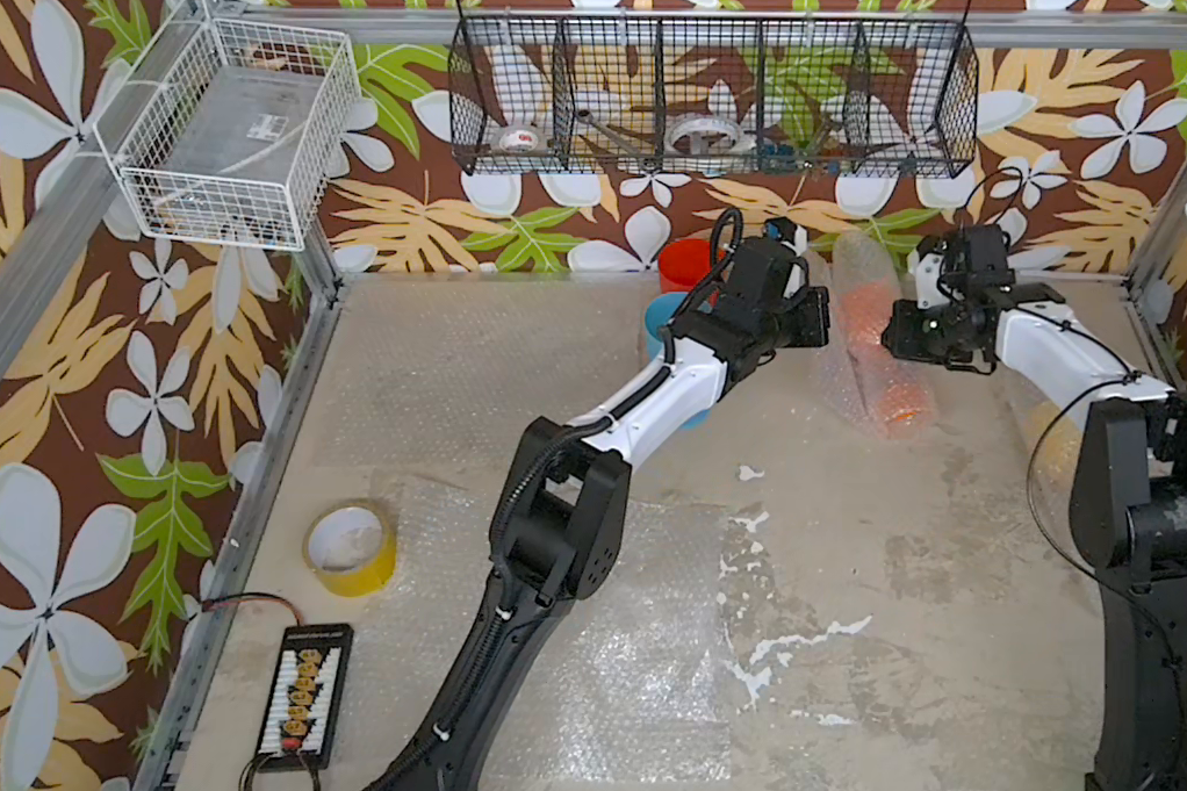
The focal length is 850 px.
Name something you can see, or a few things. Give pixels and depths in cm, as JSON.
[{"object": "white wire basket", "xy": [234, 130], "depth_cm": 87.5}, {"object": "white tape roll in basket", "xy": [702, 123], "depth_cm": 100.0}, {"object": "black wire basket", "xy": [601, 79], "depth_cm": 101.9}]
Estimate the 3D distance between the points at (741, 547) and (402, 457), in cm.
42.6
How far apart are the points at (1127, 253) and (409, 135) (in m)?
1.018
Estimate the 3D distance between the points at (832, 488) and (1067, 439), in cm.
27.1
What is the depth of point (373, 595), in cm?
93.0
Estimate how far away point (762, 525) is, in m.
0.986
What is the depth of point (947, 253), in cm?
89.8
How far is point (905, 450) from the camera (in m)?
1.052
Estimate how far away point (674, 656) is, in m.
0.873
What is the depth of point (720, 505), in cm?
98.6
